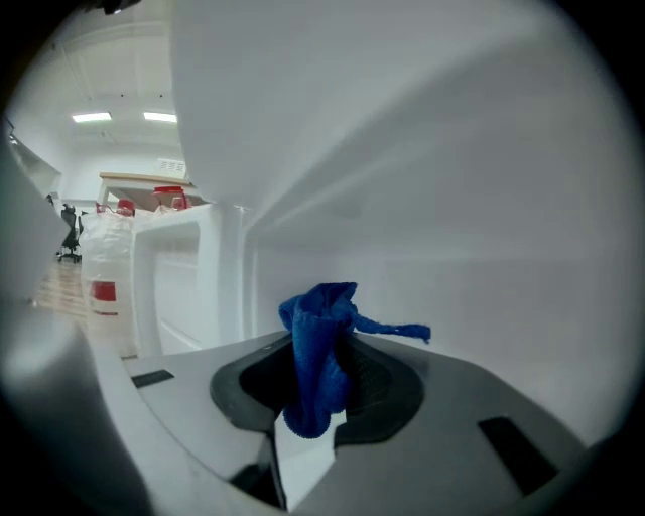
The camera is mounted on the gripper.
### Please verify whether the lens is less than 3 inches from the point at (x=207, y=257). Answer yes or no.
No

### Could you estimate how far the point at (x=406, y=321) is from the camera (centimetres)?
14.6 centimetres

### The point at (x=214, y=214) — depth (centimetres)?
11.9 centimetres

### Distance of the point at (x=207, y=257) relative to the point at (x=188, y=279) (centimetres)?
9.5 centimetres

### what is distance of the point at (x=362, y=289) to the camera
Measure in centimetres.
17.4 centimetres

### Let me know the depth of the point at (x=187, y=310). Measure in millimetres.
164 millimetres

